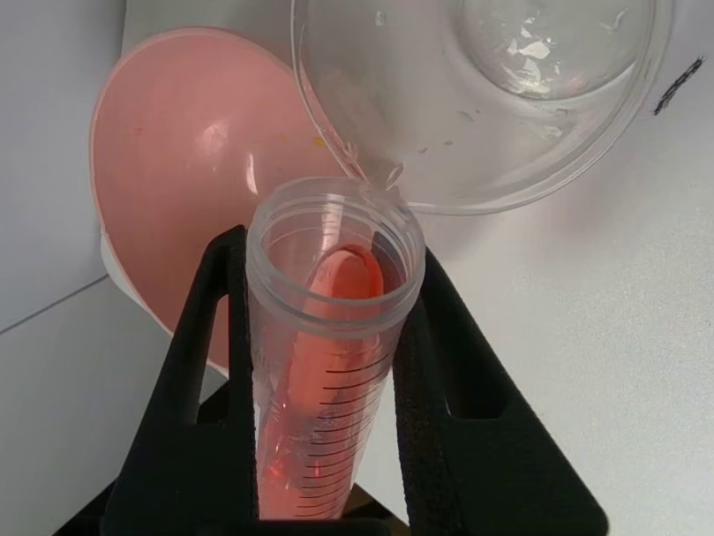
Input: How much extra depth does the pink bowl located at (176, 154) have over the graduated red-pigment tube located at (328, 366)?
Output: 16.0 centimeters
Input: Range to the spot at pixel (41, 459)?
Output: 50.5 centimeters
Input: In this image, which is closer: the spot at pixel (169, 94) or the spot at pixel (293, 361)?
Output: The spot at pixel (293, 361)
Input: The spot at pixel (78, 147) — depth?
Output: 32.3 centimeters
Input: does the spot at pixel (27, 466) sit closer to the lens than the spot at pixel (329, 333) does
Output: No
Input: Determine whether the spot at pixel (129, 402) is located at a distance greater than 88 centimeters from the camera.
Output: No
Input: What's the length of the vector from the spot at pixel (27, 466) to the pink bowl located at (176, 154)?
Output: 40.0 centimeters
